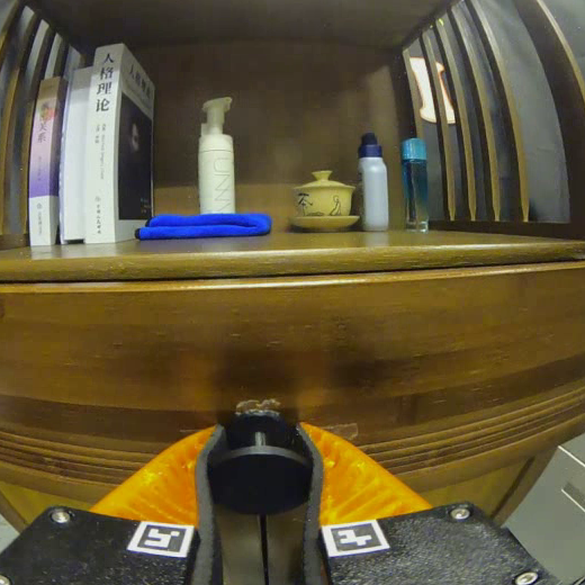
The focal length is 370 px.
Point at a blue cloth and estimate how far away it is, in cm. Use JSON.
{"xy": [204, 226], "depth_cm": 38.4}
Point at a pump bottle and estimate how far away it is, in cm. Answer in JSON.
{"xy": [216, 160], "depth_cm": 42.0}
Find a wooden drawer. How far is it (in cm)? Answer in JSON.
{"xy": [249, 340], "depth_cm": 15.0}
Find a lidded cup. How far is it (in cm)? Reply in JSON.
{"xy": [324, 195], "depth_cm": 41.9}
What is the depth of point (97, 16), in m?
0.351
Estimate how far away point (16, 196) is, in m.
0.346
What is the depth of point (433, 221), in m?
0.491
